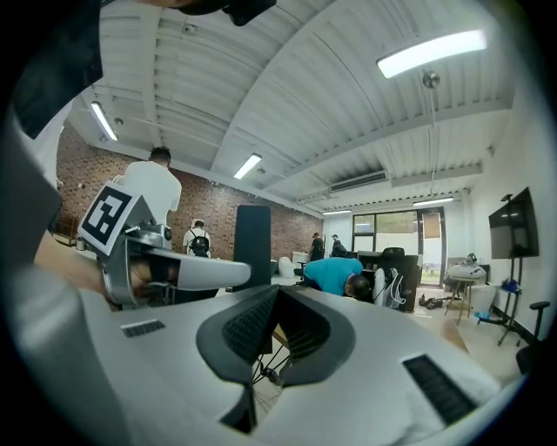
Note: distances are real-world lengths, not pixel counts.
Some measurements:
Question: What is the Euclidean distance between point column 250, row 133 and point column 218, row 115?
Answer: about 0.65 m

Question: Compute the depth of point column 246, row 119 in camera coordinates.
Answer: about 1.84 m

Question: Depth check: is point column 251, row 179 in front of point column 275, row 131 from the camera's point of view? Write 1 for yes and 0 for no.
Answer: 0

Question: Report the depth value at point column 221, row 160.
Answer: about 2.99 m

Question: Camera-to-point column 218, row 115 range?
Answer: about 1.73 m

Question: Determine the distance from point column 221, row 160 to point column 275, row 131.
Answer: about 1.68 m

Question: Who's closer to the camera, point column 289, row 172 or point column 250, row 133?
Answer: point column 250, row 133

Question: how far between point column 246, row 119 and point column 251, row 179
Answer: about 2.12 m

